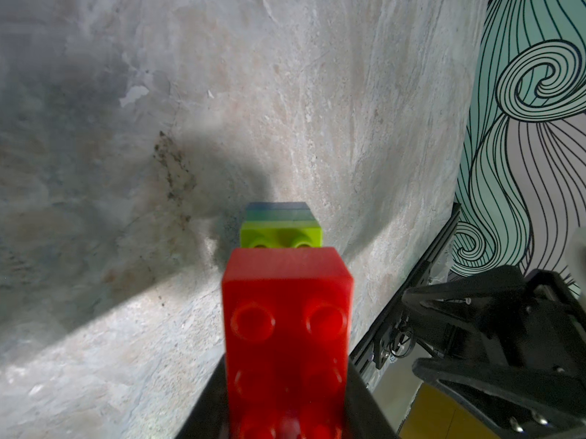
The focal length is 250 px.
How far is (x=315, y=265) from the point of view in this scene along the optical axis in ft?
0.23

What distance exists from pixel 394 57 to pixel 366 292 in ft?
0.72

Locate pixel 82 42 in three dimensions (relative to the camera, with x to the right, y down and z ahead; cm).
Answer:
(-6.7, -5.3, 7.7)

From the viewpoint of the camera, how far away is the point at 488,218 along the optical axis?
563 millimetres

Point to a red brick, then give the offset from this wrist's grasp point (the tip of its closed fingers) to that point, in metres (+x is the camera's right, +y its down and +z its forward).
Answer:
[286,323], offset (0.002, -0.027, -0.030)

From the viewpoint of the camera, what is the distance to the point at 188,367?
0.434 feet

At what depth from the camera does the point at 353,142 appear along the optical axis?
19.9 centimetres

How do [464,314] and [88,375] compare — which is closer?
[88,375]

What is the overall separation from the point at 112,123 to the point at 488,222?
2.272 ft

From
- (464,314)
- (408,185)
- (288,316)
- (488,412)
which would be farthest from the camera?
(408,185)

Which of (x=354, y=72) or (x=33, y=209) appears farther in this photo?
(x=354, y=72)

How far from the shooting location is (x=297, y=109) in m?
0.15

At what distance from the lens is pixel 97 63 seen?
0.08 meters

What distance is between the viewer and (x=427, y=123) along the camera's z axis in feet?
1.03

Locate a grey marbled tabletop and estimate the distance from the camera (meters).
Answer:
(88, 152), 0.083 meters

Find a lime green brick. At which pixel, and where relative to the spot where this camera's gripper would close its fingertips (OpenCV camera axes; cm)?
[281,235], offset (-0.2, -4.5, 1.8)

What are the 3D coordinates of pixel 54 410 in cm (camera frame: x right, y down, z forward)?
(-9.4, 7.0, 9.1)

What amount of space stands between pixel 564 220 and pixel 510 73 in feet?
0.93

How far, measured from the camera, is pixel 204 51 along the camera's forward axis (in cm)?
10.4

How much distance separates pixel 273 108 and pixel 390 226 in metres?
0.22
